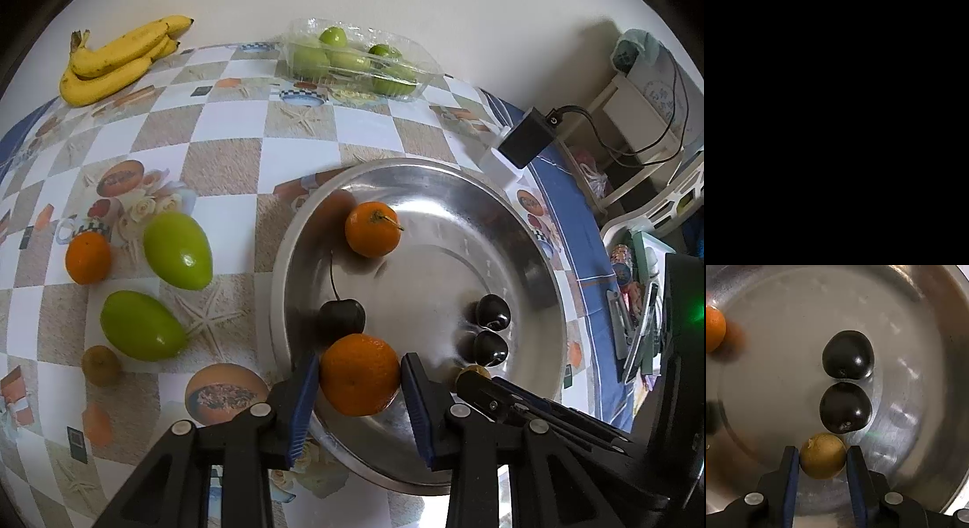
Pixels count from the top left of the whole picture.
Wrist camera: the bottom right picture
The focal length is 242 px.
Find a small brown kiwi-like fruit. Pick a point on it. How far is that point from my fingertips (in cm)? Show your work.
Where the fingertips would meet: at (821, 458), depth ≈ 12.9 cm
Small brown kiwi-like fruit: at (823, 456), depth ≈ 11.7 cm
Forward = object depth − fingertip depth = 11.7 − 12.9 = -1.2 cm
Right of the fingertips ≈ 0.1 cm
Down from the fingertips ≈ -0.5 cm
Total distance = √(forward² + right² + down²) = √((-1.2)² + 0.1² + (-0.5)²) = 1.3 cm
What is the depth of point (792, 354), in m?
0.157
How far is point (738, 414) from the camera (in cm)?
16.1
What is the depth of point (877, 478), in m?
0.094
